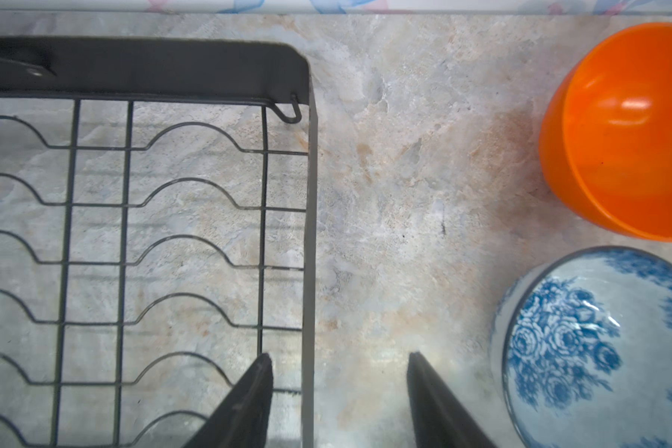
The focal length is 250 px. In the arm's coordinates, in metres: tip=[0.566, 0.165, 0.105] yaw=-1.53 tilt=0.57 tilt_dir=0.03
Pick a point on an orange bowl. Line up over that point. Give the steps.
Orange bowl: at (628, 131)
Spot straight below the gripper: (336, 311)
Error right in the image ≈ 0.187 m
Error up in the image ≈ 0.111 m
Image right, in the arm's axes = (cos(yaw), sin(yaw)) = (cos(-1.53), sin(-1.53)) = (0.041, -0.999)
Image up, in the arm's axes = (-sin(yaw), cos(yaw)) = (0.999, 0.041)
Move = error right × image right + error up × image up = 0.187 × (0.041, -0.999) + 0.111 × (0.999, 0.041) = (0.119, -0.182) m
New position = tip + move = (0.566, 0.165) + (0.119, -0.182) = (0.685, -0.017) m
Length of the move = √(0.119² + (-0.182)²) = 0.217 m
Already lined up (within 0.02 m)? 0.217 ≥ 0.02, so no
